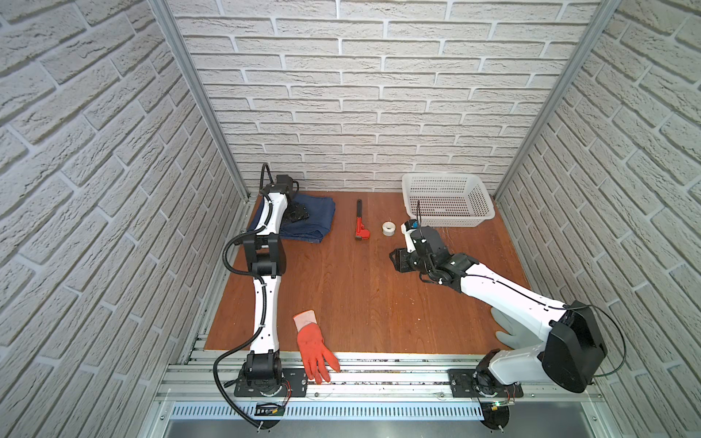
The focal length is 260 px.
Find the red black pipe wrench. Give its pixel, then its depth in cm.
(362, 233), 108.9 cm
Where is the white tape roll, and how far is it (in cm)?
(389, 229), 109.9 cm
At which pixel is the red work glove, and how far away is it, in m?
(316, 356), 0.785 m
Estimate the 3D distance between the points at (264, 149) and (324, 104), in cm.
32.5
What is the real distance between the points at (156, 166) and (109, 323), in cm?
39.5
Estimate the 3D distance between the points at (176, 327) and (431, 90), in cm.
112.6
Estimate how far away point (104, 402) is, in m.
0.575
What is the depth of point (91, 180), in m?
0.537
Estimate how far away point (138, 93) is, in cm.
65.2
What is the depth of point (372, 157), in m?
1.134
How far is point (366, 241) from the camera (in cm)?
108.4
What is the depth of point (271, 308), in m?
0.696
